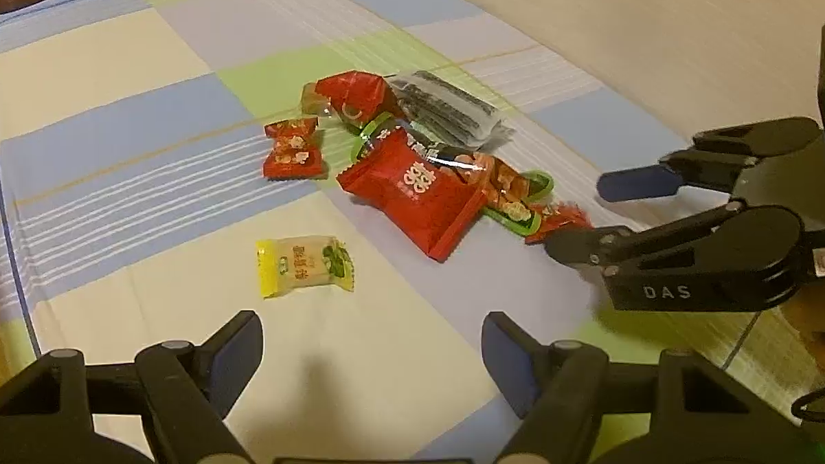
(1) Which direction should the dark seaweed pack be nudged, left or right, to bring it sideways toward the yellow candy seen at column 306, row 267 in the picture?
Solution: left
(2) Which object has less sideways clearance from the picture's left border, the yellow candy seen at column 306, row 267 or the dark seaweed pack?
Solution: the yellow candy
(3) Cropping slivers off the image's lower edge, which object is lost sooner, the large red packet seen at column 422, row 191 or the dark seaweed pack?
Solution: the large red packet
